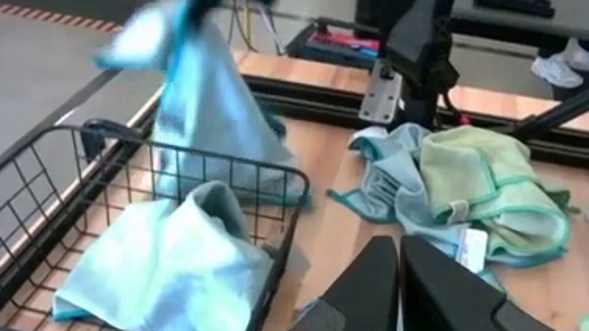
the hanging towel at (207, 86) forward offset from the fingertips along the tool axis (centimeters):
42
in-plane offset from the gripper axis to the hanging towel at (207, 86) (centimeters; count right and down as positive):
(-16, 4)
